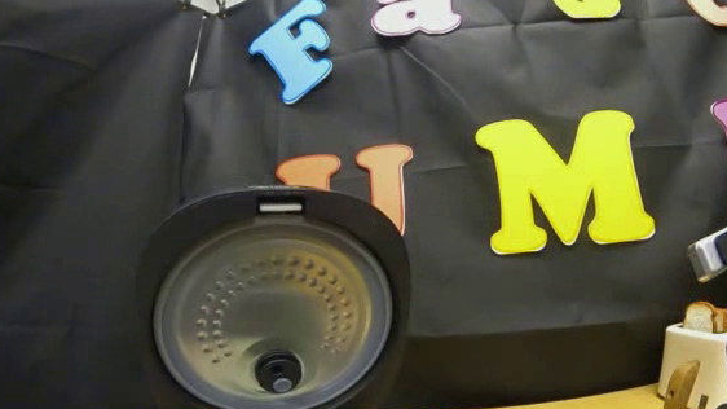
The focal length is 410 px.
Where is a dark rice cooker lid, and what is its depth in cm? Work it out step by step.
Pixel: (272, 271)
Opposite edges: (146, 317), (407, 303)
Apparent size = sqrt((407 - 146)**2 + (317 - 303)**2) = 261 px
True size ~ 20.9 cm
Distance from the camera = focal length * true size / apparent size = 410 * 20.9 / 261 = 32.8 cm
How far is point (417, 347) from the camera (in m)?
0.742
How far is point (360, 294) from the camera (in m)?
0.333
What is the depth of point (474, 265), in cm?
72.0
